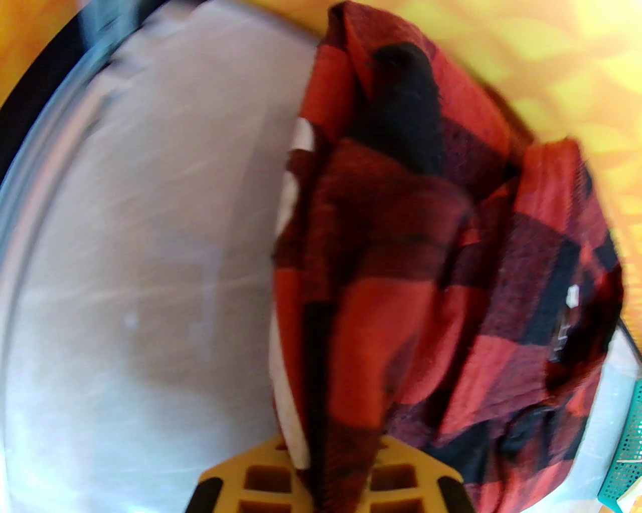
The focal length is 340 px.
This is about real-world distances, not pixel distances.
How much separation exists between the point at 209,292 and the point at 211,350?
0.02 meters

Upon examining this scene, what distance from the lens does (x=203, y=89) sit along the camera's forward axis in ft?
0.41

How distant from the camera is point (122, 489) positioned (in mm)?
96

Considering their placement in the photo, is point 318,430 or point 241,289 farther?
point 241,289

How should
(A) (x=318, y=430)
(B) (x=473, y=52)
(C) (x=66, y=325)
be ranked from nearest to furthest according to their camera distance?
(A) (x=318, y=430), (C) (x=66, y=325), (B) (x=473, y=52)

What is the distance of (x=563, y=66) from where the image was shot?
100 mm

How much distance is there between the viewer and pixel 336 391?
0.06m

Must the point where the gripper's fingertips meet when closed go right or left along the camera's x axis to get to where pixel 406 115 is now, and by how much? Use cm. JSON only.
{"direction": "right", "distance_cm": 2.6}

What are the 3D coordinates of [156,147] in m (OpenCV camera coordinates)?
(-0.066, -0.048, 0.116)

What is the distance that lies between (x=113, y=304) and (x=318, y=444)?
0.300 feet

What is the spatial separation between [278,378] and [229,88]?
124 mm

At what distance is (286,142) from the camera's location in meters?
0.14

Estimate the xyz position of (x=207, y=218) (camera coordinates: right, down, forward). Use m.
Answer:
(-0.044, -0.019, 0.124)

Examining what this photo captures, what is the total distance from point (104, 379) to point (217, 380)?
4.7cm

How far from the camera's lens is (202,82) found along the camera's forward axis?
4.89 inches

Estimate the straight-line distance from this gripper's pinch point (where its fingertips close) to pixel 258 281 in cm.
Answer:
5.9

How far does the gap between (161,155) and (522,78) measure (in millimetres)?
171

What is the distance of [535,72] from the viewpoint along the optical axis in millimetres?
113

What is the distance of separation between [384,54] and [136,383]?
13.9 centimetres

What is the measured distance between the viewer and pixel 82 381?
9.7 cm

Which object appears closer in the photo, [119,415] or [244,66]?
[119,415]

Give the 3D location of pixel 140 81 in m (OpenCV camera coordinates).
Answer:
(-0.080, -0.082, 0.113)

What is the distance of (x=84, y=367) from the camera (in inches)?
3.86

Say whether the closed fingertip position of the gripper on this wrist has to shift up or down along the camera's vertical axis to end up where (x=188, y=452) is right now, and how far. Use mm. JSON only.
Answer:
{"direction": "down", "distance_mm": 29}

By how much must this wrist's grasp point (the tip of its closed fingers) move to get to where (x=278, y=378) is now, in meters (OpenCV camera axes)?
(-0.004, -0.022, -0.025)

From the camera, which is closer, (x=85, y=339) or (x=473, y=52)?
(x=85, y=339)

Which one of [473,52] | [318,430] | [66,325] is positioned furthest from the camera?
[473,52]
